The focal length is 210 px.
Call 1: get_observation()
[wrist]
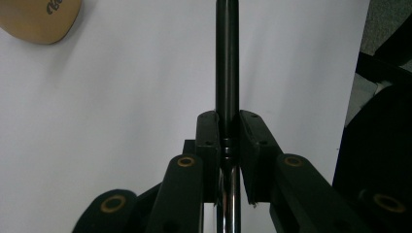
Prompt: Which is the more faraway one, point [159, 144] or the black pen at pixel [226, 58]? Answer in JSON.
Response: {"estimate": "point [159, 144]"}

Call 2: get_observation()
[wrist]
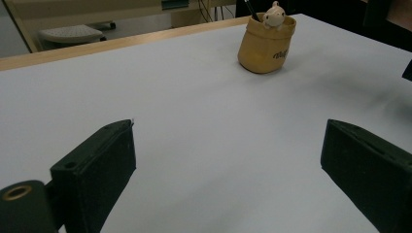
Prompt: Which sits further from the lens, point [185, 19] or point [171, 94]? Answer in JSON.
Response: {"estimate": "point [185, 19]"}

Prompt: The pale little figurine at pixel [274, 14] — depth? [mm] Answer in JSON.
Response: {"estimate_mm": 285}

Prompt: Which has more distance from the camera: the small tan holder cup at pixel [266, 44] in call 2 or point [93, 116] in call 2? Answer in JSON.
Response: {"estimate": "small tan holder cup at pixel [266, 44] in call 2"}

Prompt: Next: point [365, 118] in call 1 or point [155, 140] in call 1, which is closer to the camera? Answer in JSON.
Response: {"estimate": "point [155, 140] in call 1"}

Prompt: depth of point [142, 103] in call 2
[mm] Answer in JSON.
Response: {"estimate_mm": 276}

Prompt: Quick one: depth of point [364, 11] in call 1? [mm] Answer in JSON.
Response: {"estimate_mm": 226}

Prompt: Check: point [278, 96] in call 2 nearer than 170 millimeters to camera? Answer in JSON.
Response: {"estimate": false}

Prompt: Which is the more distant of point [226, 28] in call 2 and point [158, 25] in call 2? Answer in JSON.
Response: {"estimate": "point [158, 25] in call 2"}

